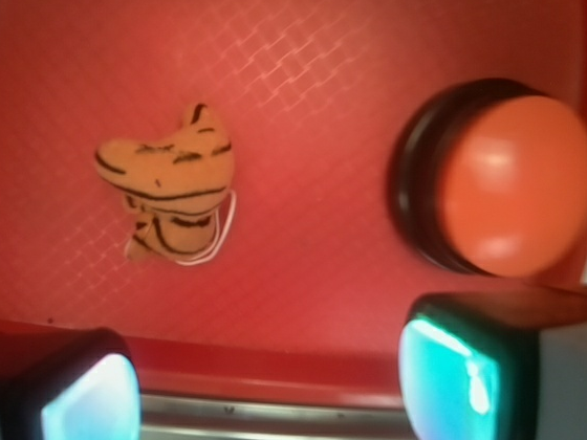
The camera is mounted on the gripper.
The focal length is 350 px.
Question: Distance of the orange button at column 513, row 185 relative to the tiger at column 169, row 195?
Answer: Approx. 12.0 centimetres

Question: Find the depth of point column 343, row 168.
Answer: Approx. 15.1 centimetres

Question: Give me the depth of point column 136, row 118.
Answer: Approx. 13.5 centimetres

